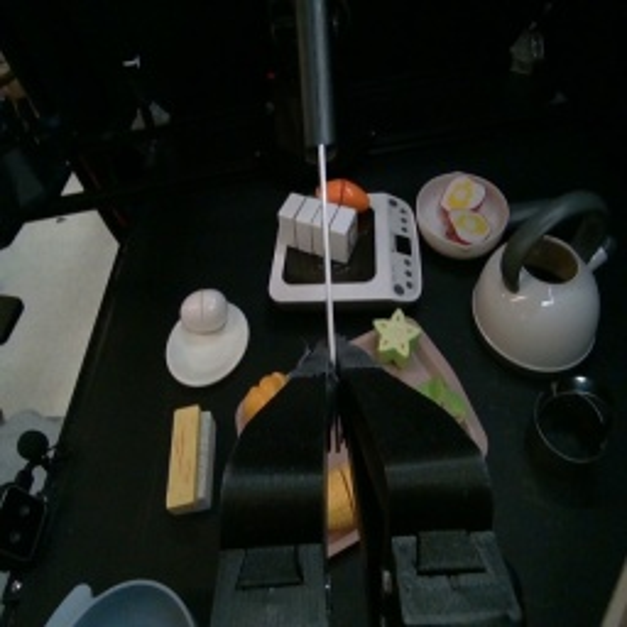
In this image, which is closer: pixel (64, 562) or pixel (167, 172)?
=> Pixel (64, 562)
Need to know the nearer one: pixel (491, 341) or pixel (544, 603).
=> Pixel (544, 603)
Pixel (275, 505) and pixel (454, 265): which of them is farther from the lens?
=> Pixel (454, 265)
Measure how far pixel (491, 341) and pixel (280, 522) are from each other. I need it in millimetres.
=> 409mm
Calculate the distance from pixel (544, 603) to pixel (167, 172). I need it in millimetres.
=> 748mm
